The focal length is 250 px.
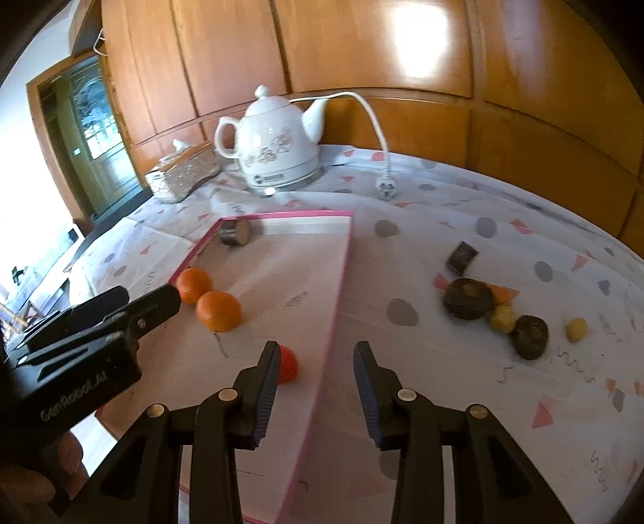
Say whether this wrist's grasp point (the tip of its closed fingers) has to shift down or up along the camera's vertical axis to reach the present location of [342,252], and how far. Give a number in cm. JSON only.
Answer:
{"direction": "up", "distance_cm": 6.7}

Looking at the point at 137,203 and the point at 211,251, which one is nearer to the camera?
the point at 211,251

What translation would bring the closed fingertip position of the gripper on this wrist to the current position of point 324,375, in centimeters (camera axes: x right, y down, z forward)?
(0.5, 3.2, 4.3)

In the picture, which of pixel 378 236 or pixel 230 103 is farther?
pixel 230 103

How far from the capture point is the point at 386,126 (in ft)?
1.279

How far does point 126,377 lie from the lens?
0.218 feet

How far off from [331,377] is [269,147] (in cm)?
34.9

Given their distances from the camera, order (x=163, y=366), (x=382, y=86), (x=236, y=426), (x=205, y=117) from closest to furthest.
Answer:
1. (x=236, y=426)
2. (x=163, y=366)
3. (x=382, y=86)
4. (x=205, y=117)

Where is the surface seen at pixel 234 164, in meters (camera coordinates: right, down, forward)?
(-0.214, -0.304, 0.572)

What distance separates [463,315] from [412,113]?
1.215ft

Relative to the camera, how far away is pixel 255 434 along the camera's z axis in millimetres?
62

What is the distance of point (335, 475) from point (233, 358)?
12.5 centimetres

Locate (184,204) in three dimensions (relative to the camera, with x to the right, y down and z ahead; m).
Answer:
(-0.294, -0.169, 0.478)

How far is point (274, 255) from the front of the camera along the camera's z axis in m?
0.285

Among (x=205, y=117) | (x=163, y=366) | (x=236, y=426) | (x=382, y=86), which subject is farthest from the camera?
(x=205, y=117)

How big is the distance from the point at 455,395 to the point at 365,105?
1.286 ft

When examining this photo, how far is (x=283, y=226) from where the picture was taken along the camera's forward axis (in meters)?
0.310

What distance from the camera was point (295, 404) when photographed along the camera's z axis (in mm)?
163

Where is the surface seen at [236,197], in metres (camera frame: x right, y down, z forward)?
(-0.149, -0.154, 0.424)

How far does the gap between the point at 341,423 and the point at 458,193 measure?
0.372 m

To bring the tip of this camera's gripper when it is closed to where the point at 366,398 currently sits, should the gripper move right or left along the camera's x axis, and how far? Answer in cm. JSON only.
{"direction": "right", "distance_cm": 1.8}

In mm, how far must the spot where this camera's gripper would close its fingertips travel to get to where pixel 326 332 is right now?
74

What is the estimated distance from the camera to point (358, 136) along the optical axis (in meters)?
0.434

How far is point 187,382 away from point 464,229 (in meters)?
0.349

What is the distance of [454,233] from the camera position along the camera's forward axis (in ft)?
0.873

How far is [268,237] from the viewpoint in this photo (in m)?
0.314

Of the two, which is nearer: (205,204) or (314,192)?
(314,192)
